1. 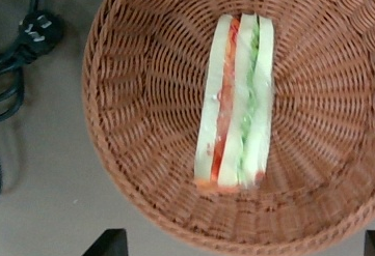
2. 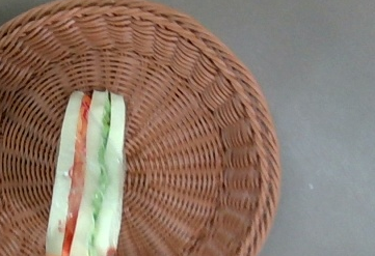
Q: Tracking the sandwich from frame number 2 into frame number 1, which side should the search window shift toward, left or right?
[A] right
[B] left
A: A
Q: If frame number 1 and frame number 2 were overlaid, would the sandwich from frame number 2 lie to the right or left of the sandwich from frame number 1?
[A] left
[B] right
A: A
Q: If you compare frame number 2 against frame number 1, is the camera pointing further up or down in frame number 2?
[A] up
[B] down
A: A
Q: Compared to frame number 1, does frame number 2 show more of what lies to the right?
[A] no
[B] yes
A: B
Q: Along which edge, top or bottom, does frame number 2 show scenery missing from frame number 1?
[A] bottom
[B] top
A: B
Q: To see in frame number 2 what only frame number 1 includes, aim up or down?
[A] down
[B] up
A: A
